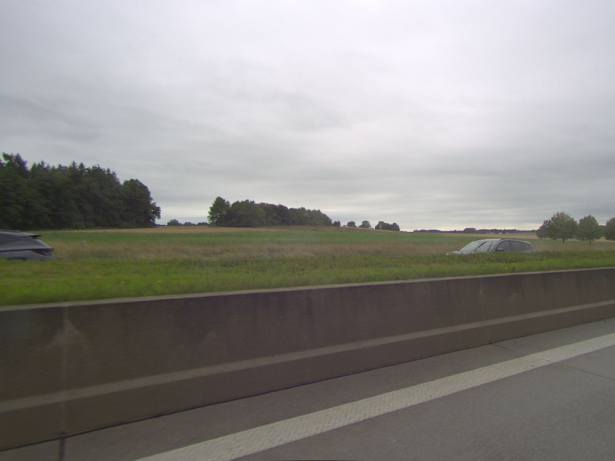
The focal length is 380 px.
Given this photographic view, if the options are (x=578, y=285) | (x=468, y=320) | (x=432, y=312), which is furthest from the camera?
(x=578, y=285)

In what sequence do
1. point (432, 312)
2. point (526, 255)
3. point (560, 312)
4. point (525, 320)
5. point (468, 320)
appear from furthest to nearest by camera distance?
1. point (526, 255)
2. point (560, 312)
3. point (525, 320)
4. point (468, 320)
5. point (432, 312)

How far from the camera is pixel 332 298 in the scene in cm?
407

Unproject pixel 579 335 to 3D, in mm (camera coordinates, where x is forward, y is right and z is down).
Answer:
(5619, 4150, 1531)

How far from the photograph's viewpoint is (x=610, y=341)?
539cm

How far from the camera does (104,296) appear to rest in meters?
3.28

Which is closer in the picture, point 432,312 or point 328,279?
point 328,279

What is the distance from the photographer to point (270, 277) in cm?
440

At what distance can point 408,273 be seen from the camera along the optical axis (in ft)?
16.5

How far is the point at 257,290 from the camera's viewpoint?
386cm

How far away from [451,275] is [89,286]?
4.44 m

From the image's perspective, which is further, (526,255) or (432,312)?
(526,255)

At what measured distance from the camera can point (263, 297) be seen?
12.3 feet

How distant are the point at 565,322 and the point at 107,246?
11.3m

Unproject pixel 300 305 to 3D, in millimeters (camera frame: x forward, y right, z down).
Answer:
(3903, -75, 746)

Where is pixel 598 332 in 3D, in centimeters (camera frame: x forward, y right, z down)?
(588, 465, 156)

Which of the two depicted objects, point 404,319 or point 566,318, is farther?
point 566,318

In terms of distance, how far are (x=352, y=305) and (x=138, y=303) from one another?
2153 mm

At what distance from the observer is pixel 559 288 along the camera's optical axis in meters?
6.40

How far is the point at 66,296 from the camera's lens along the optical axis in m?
3.15

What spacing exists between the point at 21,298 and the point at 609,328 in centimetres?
769

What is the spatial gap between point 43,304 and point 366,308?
3047 millimetres

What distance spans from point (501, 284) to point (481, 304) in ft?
1.68
